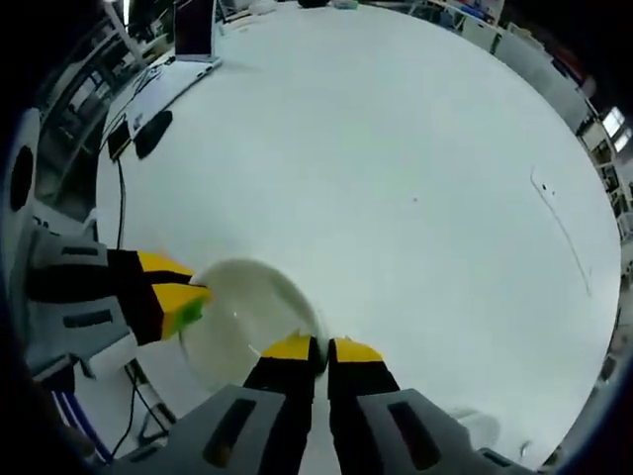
What's the range from the camera to point (463, 236)?
6.7 in

What's the range from the camera to point (203, 203)?
8.0 in

What's the range from the camera to point (278, 129)?
8.7 in

What's the range from the camera to point (491, 271)?
6.2 in

